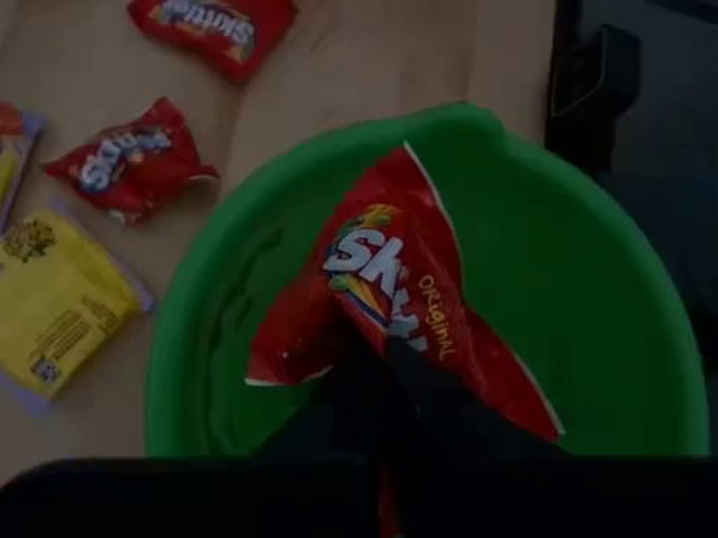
If this photo were printed on thin paper and viewed from the back against a light, which side would the red candy packet near (135, 165) be on, left or right? -> Right.
Asked which side of the red candy packet near (135, 165) the red wrapper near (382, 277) is on, which answer would be the truth, left or right? -> Right.
In the camera image, which one lacks the other on its right side: the red wrapper or the yellow Sour Patch packet near (45, 298)? -> The red wrapper.
If y grows downward from the top of the photo, does the red wrapper have a smaller y than the red candy packet near (135, 165)? -> No.
